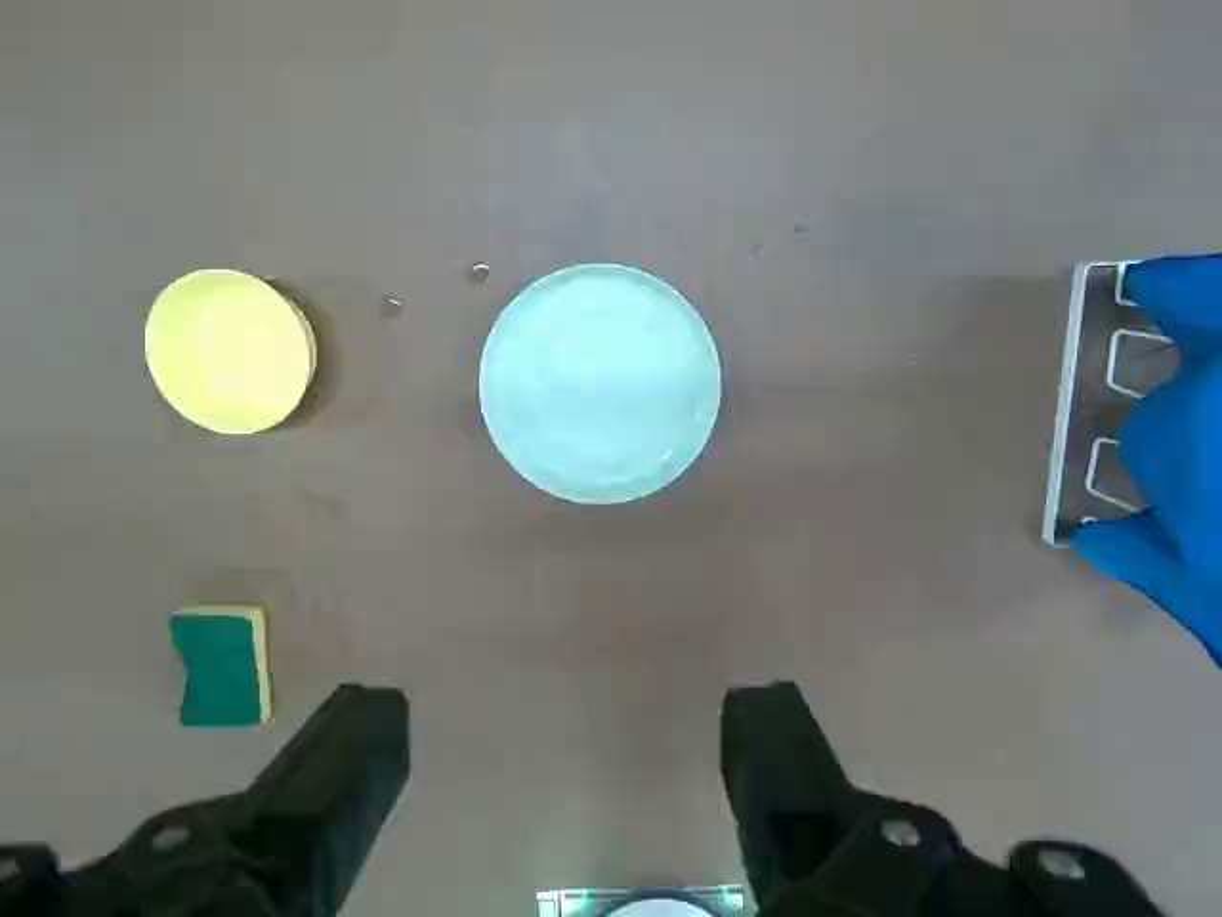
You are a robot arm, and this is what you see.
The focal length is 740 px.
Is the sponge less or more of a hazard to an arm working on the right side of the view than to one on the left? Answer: less
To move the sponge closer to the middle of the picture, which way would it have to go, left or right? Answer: right
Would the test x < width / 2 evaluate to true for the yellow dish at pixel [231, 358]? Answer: yes
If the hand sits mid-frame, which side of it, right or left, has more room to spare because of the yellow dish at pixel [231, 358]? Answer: right
